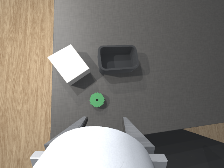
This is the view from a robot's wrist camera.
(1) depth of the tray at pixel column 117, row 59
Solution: ~358 millimetres
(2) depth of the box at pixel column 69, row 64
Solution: ~280 millimetres
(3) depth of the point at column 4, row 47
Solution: ~1029 millimetres
